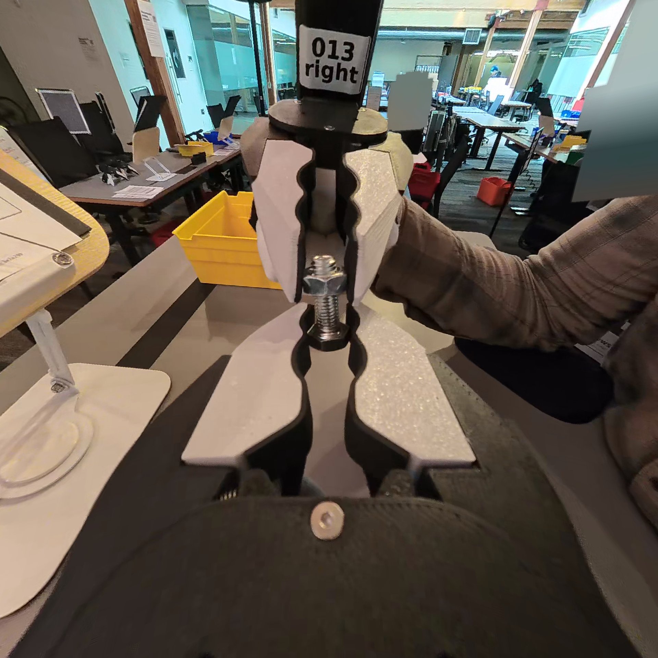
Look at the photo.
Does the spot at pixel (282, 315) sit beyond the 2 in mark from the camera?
yep
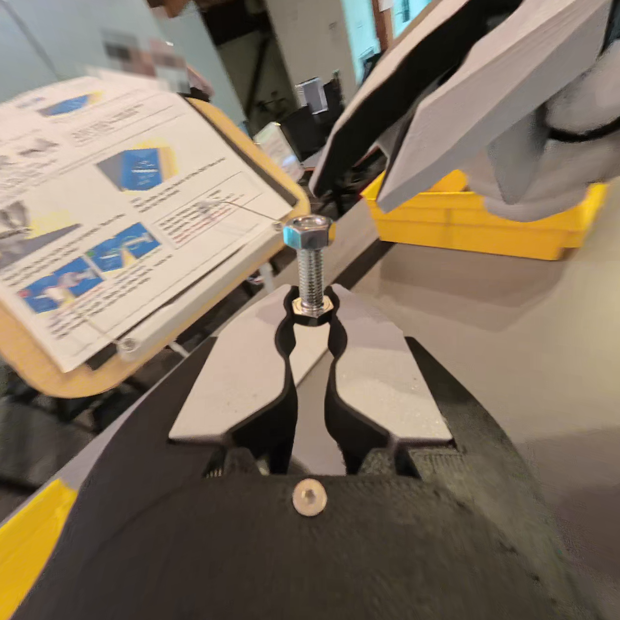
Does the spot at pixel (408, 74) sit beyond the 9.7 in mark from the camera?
nope
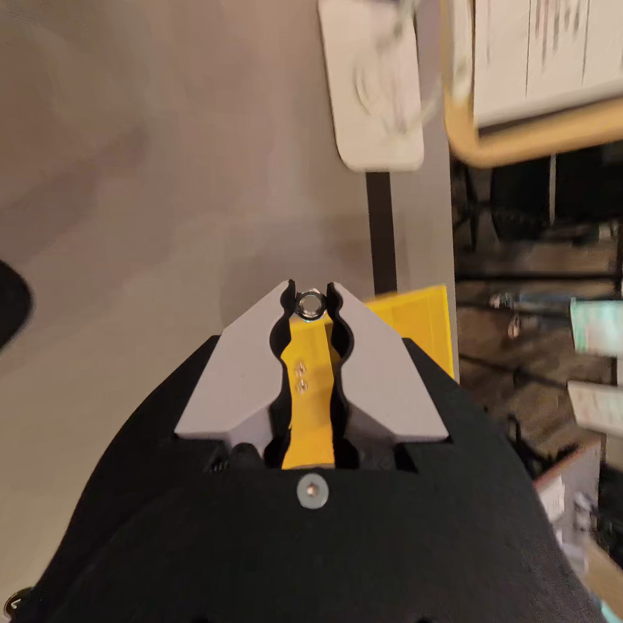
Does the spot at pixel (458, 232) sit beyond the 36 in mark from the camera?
yep
